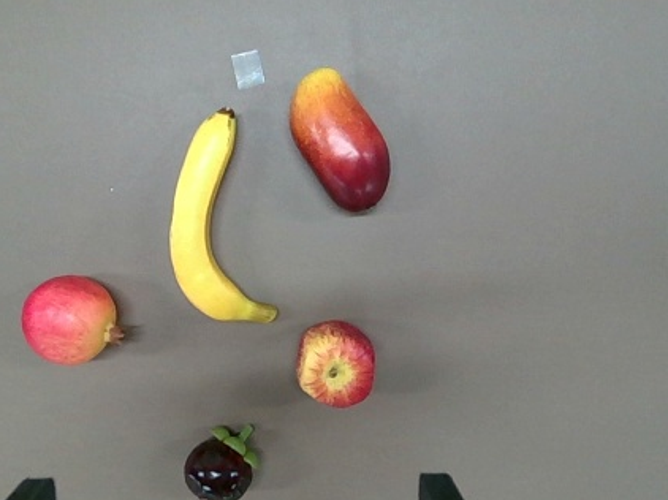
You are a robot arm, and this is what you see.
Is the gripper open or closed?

Open, with fingers apart

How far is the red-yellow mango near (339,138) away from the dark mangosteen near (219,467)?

About 11.9 inches apart.

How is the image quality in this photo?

The picture is a little soft and grainy, but everything is evenly lit and easy to make out.

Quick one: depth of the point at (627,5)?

Depth: 21.3 inches.

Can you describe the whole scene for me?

Several pieces of fruit, which may be artificial, are spread out on a plain grey-brown surface, with a small shiny square near the top. There is a banana, a mango, an apple, a pomegranate and a dark mangosteen with green leaves. Two dark gripper tips show at the bottom edge.

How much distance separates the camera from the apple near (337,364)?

I'd estimate 19.9 inches.

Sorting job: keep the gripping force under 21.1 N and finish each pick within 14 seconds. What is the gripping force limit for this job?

The gripping force must stay under 21.1 N.

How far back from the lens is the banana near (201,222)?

Maybe 20.3 inches.

